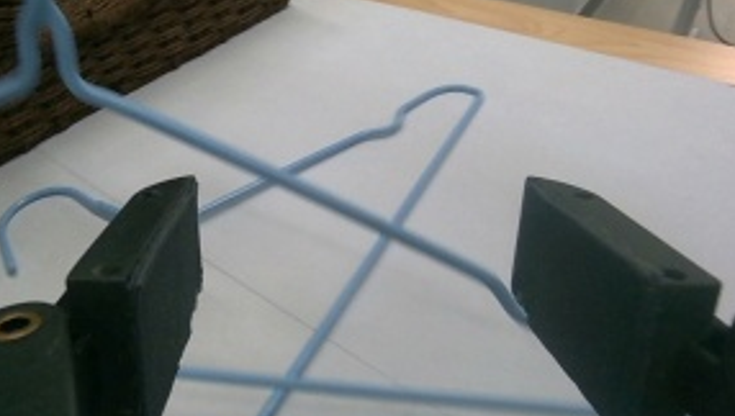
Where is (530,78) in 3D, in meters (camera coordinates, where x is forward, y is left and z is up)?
(0.386, -0.108, 0.087)

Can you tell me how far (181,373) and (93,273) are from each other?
0.566 feet

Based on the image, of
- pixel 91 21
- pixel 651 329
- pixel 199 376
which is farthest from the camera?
pixel 91 21

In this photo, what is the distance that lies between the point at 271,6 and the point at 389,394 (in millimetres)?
355

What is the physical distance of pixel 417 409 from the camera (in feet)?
0.704

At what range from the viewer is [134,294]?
67mm

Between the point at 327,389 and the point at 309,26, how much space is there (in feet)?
1.053

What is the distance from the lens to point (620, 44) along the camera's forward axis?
1.508 ft

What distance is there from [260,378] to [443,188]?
14.2cm

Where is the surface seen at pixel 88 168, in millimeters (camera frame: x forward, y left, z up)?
(323, 169, 24)

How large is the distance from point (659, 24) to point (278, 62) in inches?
70.25

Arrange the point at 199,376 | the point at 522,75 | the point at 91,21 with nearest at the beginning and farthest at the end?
1. the point at 199,376
2. the point at 91,21
3. the point at 522,75

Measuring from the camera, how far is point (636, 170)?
0.315 m

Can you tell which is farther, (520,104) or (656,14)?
(656,14)

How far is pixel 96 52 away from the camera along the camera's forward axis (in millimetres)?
351

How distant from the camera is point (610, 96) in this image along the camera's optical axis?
1.207 feet

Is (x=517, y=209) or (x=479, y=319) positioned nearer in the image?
(x=479, y=319)

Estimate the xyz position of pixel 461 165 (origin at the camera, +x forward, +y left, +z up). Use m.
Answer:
(0.320, -0.051, 0.024)

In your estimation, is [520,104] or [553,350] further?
[520,104]

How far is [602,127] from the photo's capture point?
34.4cm

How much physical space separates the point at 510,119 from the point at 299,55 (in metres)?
0.166

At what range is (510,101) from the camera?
1.200ft

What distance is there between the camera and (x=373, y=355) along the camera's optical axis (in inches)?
9.11
